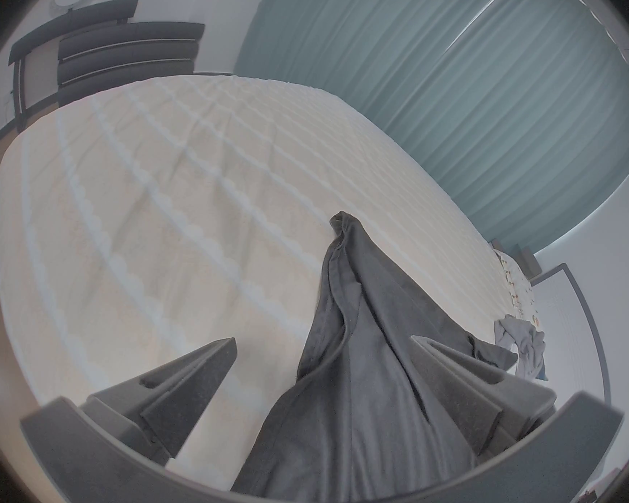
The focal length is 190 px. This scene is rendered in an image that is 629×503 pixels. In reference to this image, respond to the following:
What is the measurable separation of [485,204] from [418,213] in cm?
119.7

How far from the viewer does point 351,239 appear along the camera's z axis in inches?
10.18

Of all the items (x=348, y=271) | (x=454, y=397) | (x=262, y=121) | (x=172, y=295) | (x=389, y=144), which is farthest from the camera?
(x=389, y=144)

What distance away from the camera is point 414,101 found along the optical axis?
3.163 feet

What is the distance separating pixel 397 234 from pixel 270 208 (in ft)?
0.816

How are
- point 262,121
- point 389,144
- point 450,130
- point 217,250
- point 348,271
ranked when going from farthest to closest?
point 450,130, point 389,144, point 262,121, point 348,271, point 217,250

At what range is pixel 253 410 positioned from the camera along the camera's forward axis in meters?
0.117

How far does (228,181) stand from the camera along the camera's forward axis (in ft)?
0.718

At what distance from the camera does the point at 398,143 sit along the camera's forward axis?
1197 mm

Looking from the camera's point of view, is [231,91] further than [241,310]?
Yes

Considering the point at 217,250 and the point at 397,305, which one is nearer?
the point at 217,250

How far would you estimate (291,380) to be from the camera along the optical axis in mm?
142

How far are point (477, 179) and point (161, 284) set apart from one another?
1682mm

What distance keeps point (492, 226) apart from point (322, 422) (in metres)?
1.772

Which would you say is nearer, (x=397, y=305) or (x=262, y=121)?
(x=397, y=305)

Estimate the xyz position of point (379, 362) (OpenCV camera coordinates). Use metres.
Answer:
(0.073, 0.126, 0.187)

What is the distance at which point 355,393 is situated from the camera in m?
0.158

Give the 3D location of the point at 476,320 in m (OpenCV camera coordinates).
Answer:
(0.408, 0.175, 0.362)

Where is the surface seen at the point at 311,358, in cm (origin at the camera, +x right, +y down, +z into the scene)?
(-0.3, 9.9, 16.0)

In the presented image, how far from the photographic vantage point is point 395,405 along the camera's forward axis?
0.545 feet

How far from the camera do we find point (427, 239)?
418 millimetres

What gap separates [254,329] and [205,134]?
0.971 ft

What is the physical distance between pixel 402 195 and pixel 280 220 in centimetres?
40.5
